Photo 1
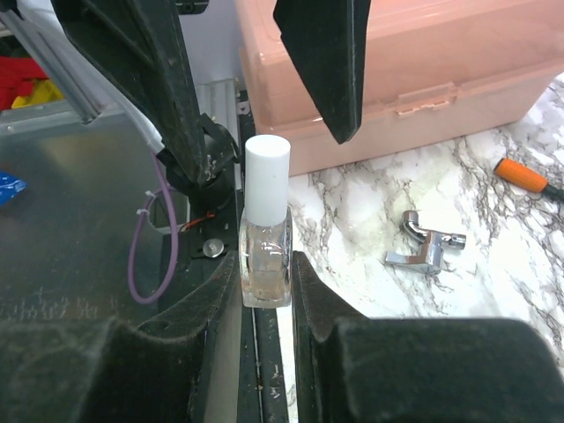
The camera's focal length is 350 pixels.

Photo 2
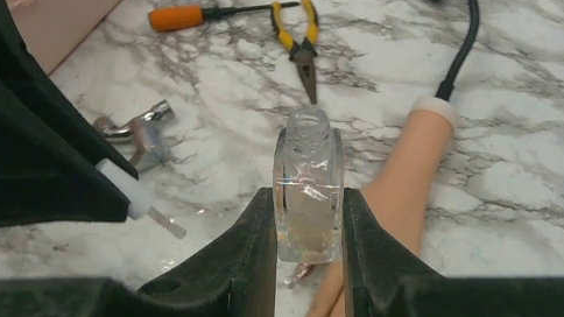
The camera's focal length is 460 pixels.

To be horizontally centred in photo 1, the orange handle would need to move left.
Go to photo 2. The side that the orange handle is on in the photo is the left.
